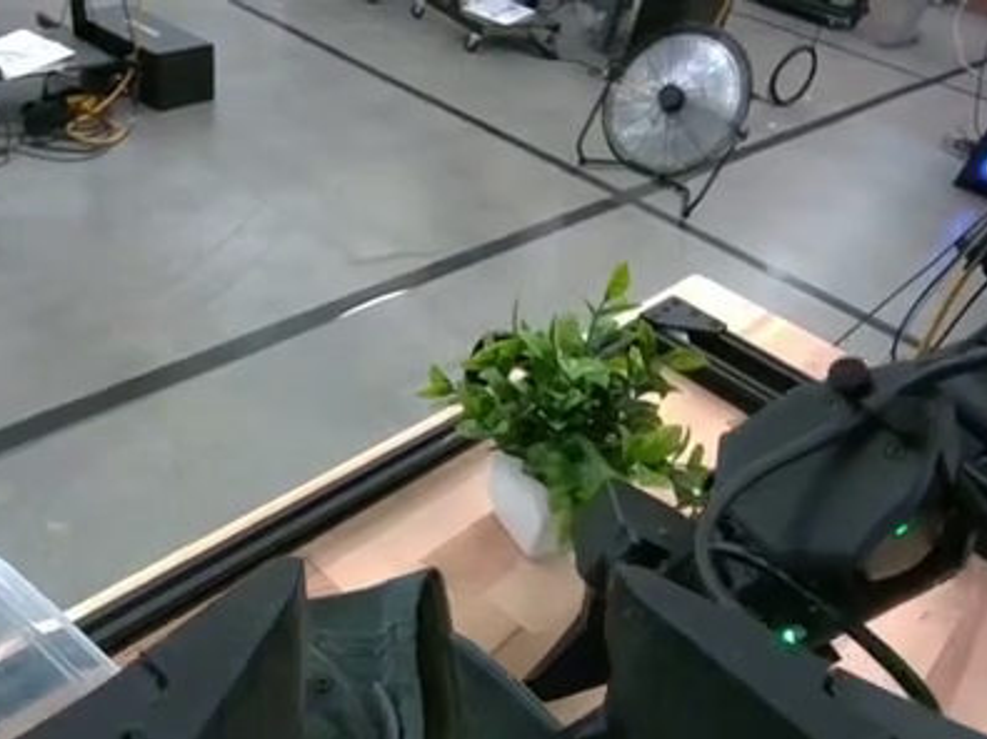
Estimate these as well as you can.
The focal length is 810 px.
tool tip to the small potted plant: 36.3 centimeters.
